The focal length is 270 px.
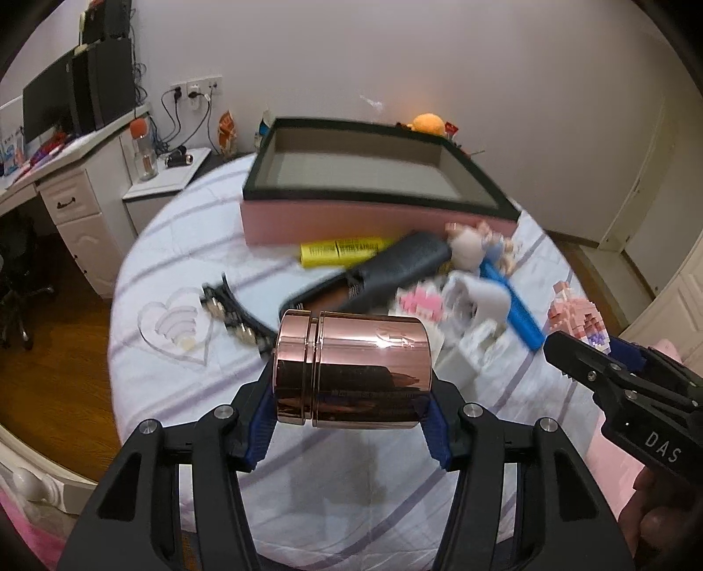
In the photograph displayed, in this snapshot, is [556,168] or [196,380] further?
[556,168]

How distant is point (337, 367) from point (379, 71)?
1.26 metres

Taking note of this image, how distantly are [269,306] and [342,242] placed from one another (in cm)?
8.8

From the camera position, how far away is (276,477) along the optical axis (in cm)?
12.0

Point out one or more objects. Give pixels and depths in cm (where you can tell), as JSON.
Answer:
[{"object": "desk", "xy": [66, 185]}, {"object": "black hair clip", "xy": [233, 316], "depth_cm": 17.5}, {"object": "shiny rose-gold cylinder", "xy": [352, 369], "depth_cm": 8.1}, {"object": "yellow highlighter", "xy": [347, 251], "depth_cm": 23.3}, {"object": "white charger", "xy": [466, 347], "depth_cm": 14.3}, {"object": "black remote", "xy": [387, 272], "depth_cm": 20.1}]

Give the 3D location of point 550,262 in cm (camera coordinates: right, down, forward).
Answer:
(27.9, -3.6, 29.0)

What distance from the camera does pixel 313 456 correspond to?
13.2cm

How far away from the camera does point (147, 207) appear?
0.81 meters

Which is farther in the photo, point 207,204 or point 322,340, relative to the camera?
point 207,204

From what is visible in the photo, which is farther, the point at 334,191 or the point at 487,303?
the point at 334,191

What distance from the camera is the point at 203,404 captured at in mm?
141

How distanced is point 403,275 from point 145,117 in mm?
1339

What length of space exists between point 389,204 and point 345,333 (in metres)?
0.17

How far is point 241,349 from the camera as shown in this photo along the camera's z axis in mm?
170

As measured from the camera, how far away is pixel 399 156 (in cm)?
40.8

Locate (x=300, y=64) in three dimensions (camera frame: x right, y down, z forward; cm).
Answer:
(-18.4, -92.8, 82.1)

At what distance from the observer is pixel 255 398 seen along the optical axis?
8.0cm

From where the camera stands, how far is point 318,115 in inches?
39.96
